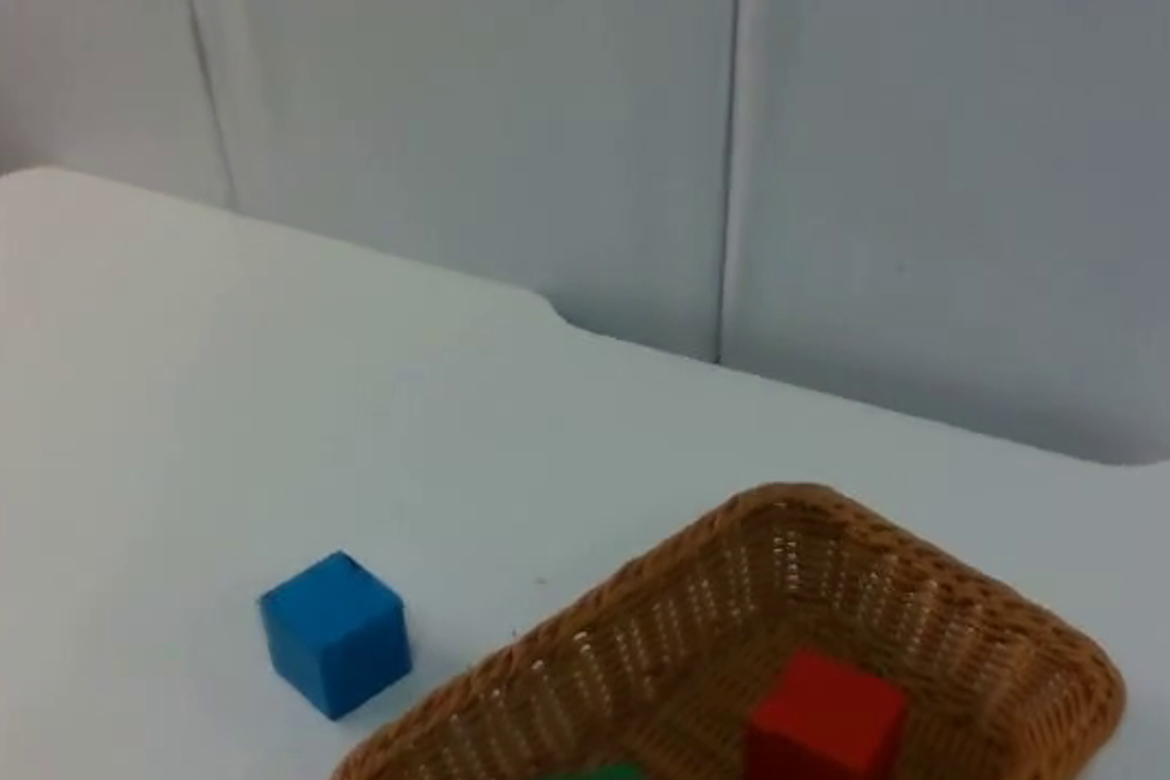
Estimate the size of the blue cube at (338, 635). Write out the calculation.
True size ≈ 6.6 cm
Endpoints: (302, 574), (373, 694)
Size in the image = √((373 − 302)² + (694 − 574)²) = 139 px
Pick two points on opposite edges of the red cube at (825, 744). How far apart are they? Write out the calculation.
True size ≈ 6.1 cm
Endpoints: (753, 713), (889, 773)
Size in the image = √((889 − 753)² + (773 − 713)²) = 149 px
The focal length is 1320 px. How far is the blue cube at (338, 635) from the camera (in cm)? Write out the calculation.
Depth = focal length × true size ÷ size in the image = 1320 × 6.6 ÷ 139 = 62.7 cm
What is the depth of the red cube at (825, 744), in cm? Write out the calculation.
Depth = focal length × true size ÷ size in the image = 1320 × 6.1 ÷ 149 = 54.0 cm
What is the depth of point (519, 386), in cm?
83.5
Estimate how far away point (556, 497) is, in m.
0.749
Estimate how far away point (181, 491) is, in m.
0.767
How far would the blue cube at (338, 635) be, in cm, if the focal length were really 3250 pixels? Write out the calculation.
Depth = focal length × true size ÷ size in the image = 3250 × 6.6 ÷ 139 = 154.3 cm
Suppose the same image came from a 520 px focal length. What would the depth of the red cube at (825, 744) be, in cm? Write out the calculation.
Depth = focal length × true size ÷ size in the image = 520 × 6.1 ÷ 149 = 21.3 cm
